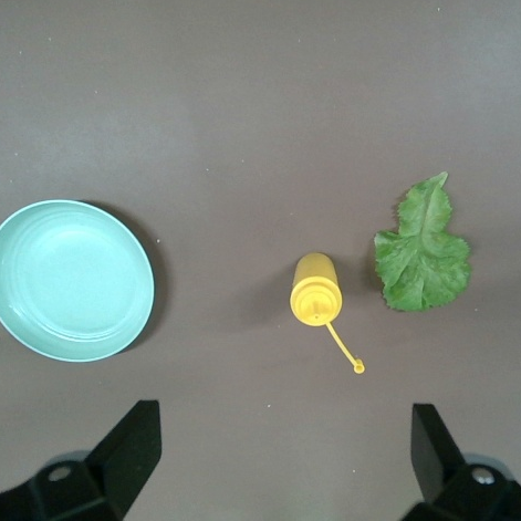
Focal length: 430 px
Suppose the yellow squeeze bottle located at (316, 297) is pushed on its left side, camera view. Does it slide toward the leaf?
yes
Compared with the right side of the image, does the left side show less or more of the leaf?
less
